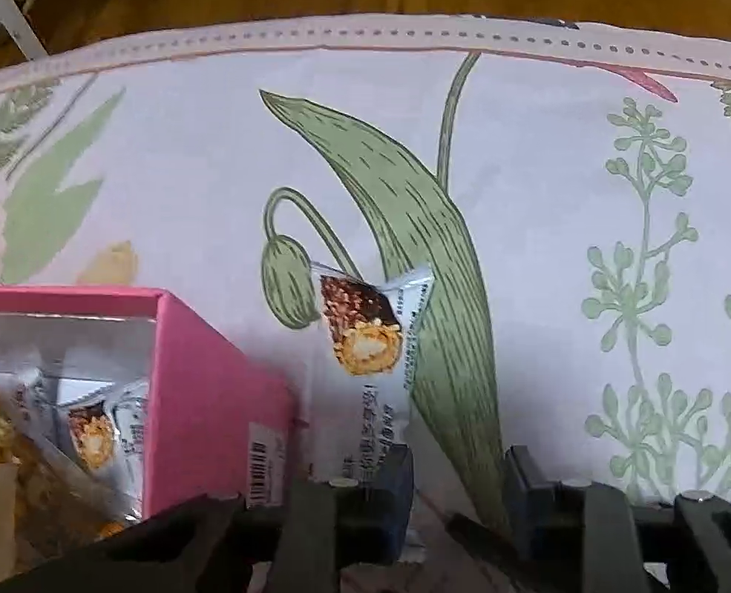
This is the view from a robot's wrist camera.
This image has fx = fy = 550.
What distance is the pink box at (208, 392) from the camera at? I need it in inches. Tell me briefly.
Somewhere near 4.9 inches.
What's the distance to the counter at (594, 229) from the camera position? I need it in inches. Tell me briefly.
Close to 8.6 inches.
does the surface at (461, 279) sit closer to the lens than the surface at (499, 81) does
Reply YES or NO.
YES
Compared with the surface at (116, 464), is the surface at (165, 108) farther from the camera? Reply YES or NO.
YES
Depth of the surface at (56, 248) from the viewer? I need it in inches. Tell me briefly.
Its depth is about 9.8 inches.
The surface at (730, 303) vs the surface at (588, 58): is the first one farther from the camera? Reply YES or NO.
NO
